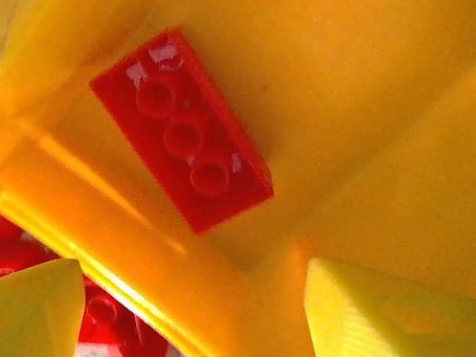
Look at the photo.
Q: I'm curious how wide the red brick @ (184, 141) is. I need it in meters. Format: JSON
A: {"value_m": 0.032}
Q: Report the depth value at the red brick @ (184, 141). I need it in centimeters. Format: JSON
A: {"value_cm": 13.2}
